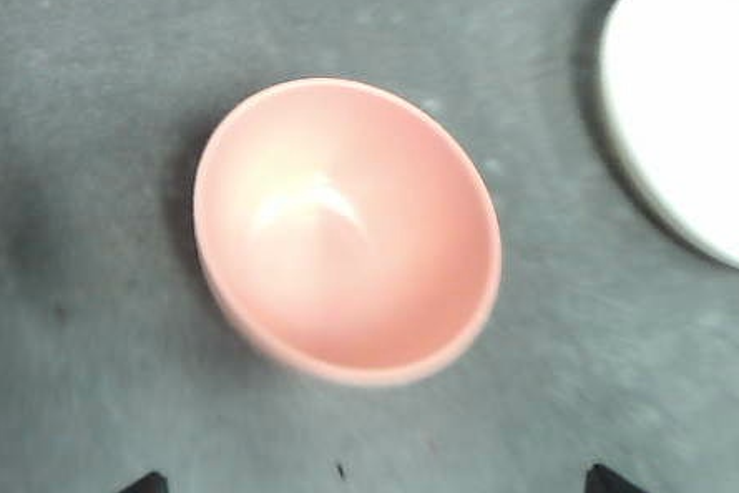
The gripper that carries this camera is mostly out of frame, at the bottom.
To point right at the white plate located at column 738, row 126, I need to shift 22.0 centimetres to the right and 1.3 centimetres up.
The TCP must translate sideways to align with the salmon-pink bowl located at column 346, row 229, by 1.6 centimetres to the left.
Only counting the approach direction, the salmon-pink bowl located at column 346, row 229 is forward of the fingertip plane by 22.0 centimetres.
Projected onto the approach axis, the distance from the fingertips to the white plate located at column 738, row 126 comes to 37.4 centimetres.
